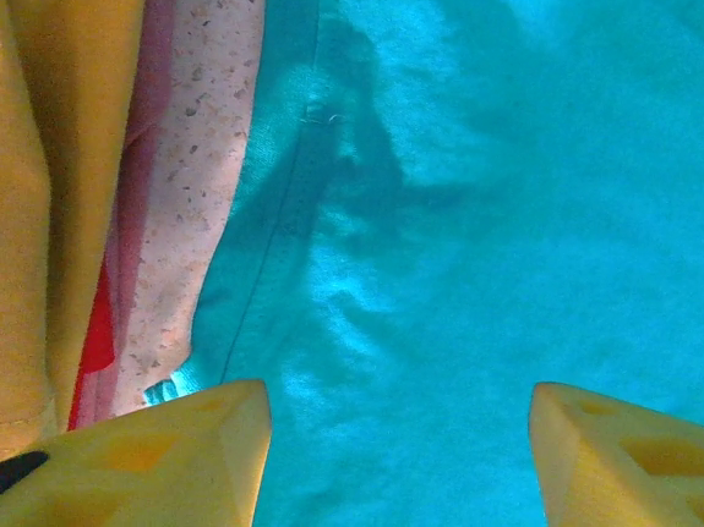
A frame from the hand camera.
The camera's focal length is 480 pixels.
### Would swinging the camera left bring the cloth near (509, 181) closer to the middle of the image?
no

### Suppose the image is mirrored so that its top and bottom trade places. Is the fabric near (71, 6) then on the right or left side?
left

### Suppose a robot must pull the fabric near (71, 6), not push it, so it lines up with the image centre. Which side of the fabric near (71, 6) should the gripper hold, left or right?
right

